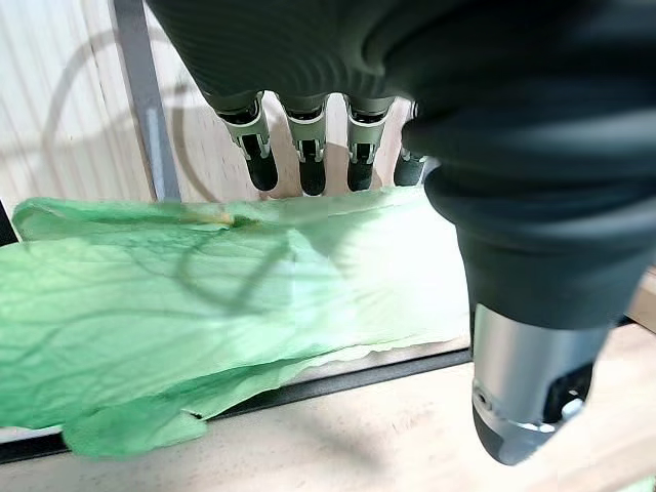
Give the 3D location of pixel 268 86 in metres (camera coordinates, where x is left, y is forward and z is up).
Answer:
(0.018, 0.084, 0.047)

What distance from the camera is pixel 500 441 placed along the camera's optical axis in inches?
3.69

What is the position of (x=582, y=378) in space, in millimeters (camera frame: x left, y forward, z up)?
(-61, 79, -28)

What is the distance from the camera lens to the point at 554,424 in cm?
8.4

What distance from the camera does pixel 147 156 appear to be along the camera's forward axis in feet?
0.631

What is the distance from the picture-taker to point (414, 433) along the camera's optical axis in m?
0.161

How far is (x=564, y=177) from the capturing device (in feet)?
0.169

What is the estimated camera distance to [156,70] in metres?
0.169

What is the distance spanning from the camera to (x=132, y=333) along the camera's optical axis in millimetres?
136

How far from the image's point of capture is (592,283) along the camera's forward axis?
6.4cm

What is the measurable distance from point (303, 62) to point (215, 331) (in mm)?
113

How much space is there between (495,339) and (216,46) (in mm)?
97

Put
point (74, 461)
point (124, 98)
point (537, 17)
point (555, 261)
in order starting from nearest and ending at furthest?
point (537, 17) < point (555, 261) < point (74, 461) < point (124, 98)

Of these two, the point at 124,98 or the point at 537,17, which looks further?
the point at 124,98

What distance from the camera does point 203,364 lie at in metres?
0.137

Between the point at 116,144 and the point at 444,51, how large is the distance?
7.82 inches

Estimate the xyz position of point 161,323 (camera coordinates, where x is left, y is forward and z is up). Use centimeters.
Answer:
(7.5, 13.9, -2.5)

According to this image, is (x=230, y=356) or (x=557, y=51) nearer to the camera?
(x=557, y=51)

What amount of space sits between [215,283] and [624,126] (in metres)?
0.142

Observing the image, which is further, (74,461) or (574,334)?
(74,461)

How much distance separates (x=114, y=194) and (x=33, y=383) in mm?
120

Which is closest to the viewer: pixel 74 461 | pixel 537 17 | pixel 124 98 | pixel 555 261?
pixel 537 17

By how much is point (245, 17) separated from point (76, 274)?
0.134 meters
